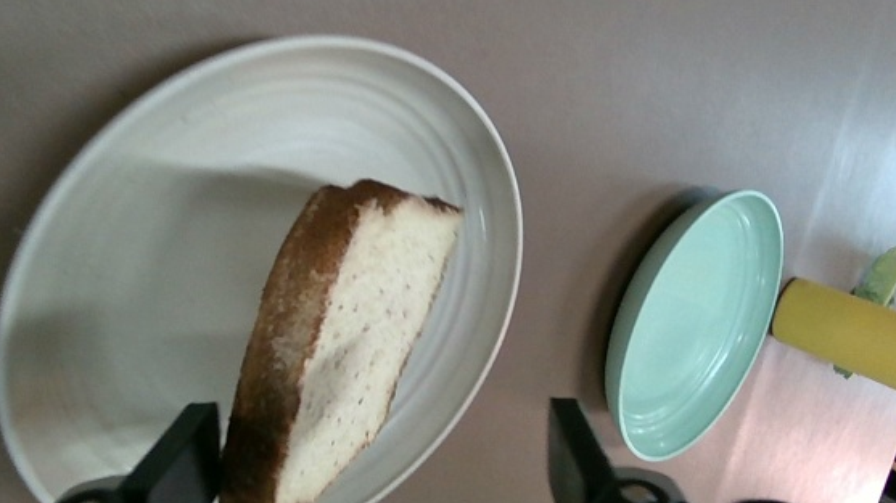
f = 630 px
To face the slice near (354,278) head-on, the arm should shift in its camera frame up.
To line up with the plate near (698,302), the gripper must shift right.
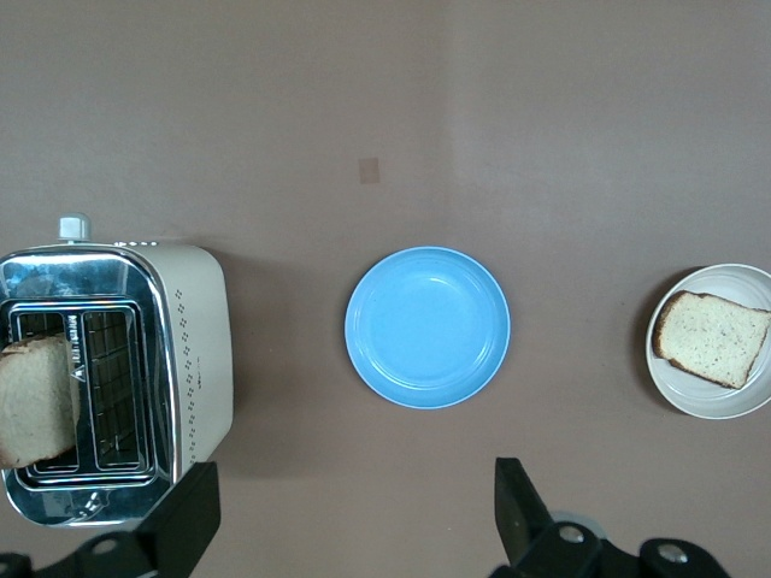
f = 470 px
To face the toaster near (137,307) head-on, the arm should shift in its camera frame up.
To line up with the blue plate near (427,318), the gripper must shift right.
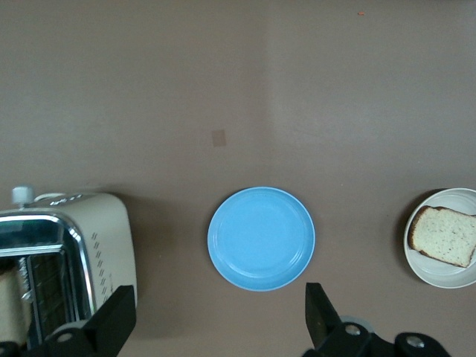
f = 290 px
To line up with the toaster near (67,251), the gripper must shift left.
